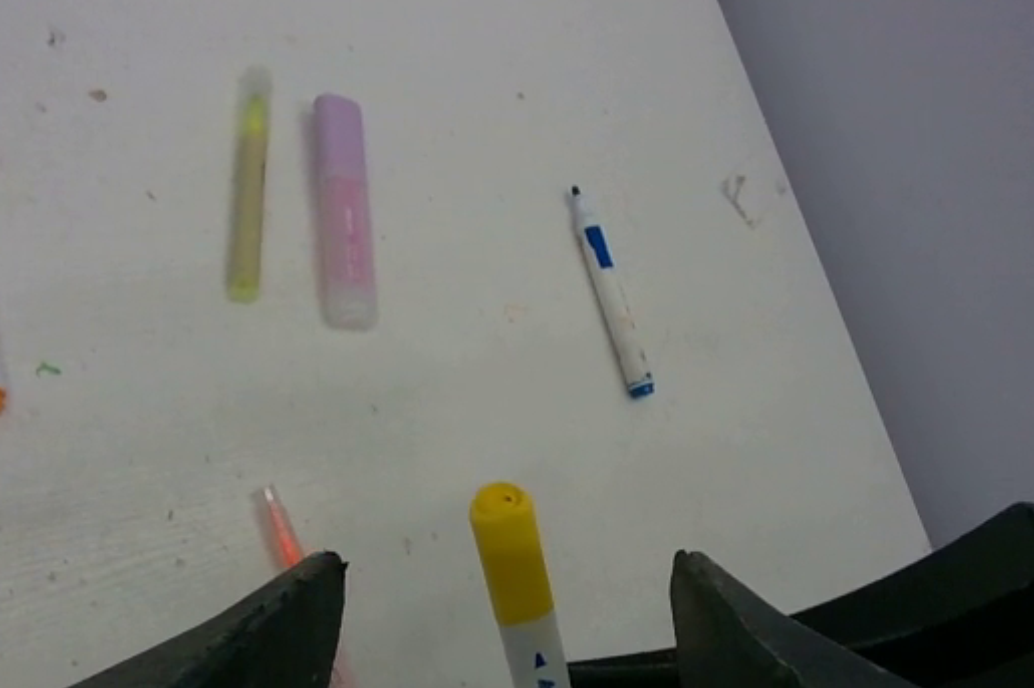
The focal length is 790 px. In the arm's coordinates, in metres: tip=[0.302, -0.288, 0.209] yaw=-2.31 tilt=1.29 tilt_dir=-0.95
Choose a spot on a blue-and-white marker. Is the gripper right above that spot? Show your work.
Blue-and-white marker: pixel (591, 233)
Going straight down, the gripper lands at: (497, 576)
Error right in the picture ≈ 0.174 m
Error up in the picture ≈ 0.263 m
Picture right, in the arm's axes = (cos(yaw), sin(yaw)) = (cos(-2.31), sin(-2.31)) = (-0.674, -0.739)
Picture up, in the arm's axes = (-sin(yaw), cos(yaw)) = (0.739, -0.674)
Move = error right * picture right + error up * picture up = 0.174 * (-0.674, -0.739) + 0.263 * (0.739, -0.674) = (0.077, -0.306) m
Goal = tip + move = (0.302, -0.288) + (0.077, -0.306) = (0.379, -0.594) m
Length of the move = sqrt(0.077^2 + (-0.306)^2) = 0.316 m
Lined up (within 0.02 m)? 0.316 >= 0.02, so no
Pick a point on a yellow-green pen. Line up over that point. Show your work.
Yellow-green pen: pixel (255, 85)
Going straight down, the gripper lands at: (497, 576)
Error right in the picture ≈ -0.028 m
Error up in the picture ≈ 0.267 m
Picture right, in the arm's axes = (cos(yaw), sin(yaw)) = (cos(-2.31), sin(-2.31)) = (-0.674, -0.739)
Picture up, in the arm's axes = (-sin(yaw), cos(yaw)) = (0.739, -0.674)
Move = error right * picture right + error up * picture up = -0.028 * (-0.674, -0.739) + 0.267 * (0.739, -0.674) = (0.216, -0.159) m
Goal = tip + move = (0.302, -0.288) + (0.216, -0.159) = (0.518, -0.447) m
Length of the move = sqrt(0.216^2 + (-0.159)^2) = 0.268 m
Lined up before the move (within 0.02 m)? 0.268 >= 0.02, so no
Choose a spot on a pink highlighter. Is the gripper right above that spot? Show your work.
Pink highlighter: pixel (350, 289)
Going straight down, the gripper lands at: (497, 576)
Error right in the picture ≈ 0.028 m (as if seen from straight overhead; perspective puts the point's pixel left of the landing spot)
Error up in the picture ≈ 0.167 m
Picture right, in the arm's axes = (cos(yaw), sin(yaw)) = (cos(-2.31), sin(-2.31)) = (-0.674, -0.739)
Picture up, in the arm's axes = (-sin(yaw), cos(yaw)) = (0.739, -0.674)
Move = error right * picture right + error up * picture up = 0.028 * (-0.674, -0.739) + 0.167 * (0.739, -0.674) = (0.105, -0.133) m
Goal = tip + move = (0.302, -0.288) + (0.105, -0.133) = (0.407, -0.421) m
Length of the move = sqrt(0.105^2 + (-0.133)^2) = 0.169 m
Lined up (within 0.02 m)? 0.169 >= 0.02, so no
